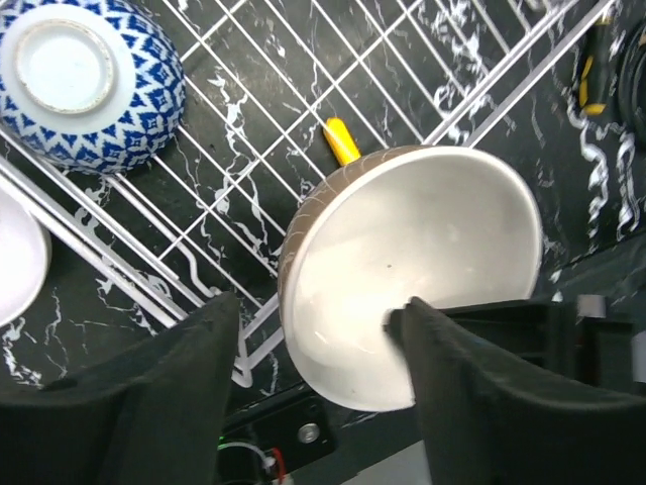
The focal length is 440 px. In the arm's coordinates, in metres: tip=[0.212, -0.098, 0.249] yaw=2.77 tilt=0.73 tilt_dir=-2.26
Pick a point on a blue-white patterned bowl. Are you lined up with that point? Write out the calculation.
Blue-white patterned bowl: at (80, 60)
Going straight down, the gripper lands at: (247, 215)
Offset right in the picture: about -0.097 m
Offset up in the picture: about 0.100 m
Picture right, in the arm's axes = (cos(yaw), sin(yaw)) = (cos(2.77), sin(2.77)) = (-0.932, 0.363)
Picture up, in the arm's axes = (-sin(yaw), cos(yaw)) = (-0.363, -0.932)
Move = offset right * picture right + offset up * picture up = -0.097 * (-0.932, 0.363) + 0.100 * (-0.363, -0.932) = (0.054, -0.128) m
New position = tip + move = (0.212, -0.098) + (0.054, -0.128) = (0.266, -0.226) m
Length of the move = sqrt(0.054^2 + (-0.128)^2) = 0.139 m
Lined up (within 0.02 m)? 0.139 >= 0.02, so no
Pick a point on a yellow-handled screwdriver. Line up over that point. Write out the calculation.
Yellow-handled screwdriver: at (594, 93)
Going straight down, the gripper lands at: (247, 215)
Offset right in the picture: about 0.327 m
Offset up in the picture: about 0.112 m
Picture right, in the arm's axes = (cos(yaw), sin(yaw)) = (cos(2.77), sin(2.77)) = (-0.932, 0.363)
Picture up, in the arm's axes = (-sin(yaw), cos(yaw)) = (-0.363, -0.932)
Move = offset right * picture right + offset up * picture up = 0.327 * (-0.932, 0.363) + 0.112 * (-0.363, -0.932) = (-0.345, 0.014) m
New position = tip + move = (0.212, -0.098) + (-0.345, 0.014) = (-0.133, -0.084) m
Length of the move = sqrt((-0.345)^2 + 0.014^2) = 0.345 m
Lined up before moving (within 0.02 m)? 0.345 >= 0.02, so no
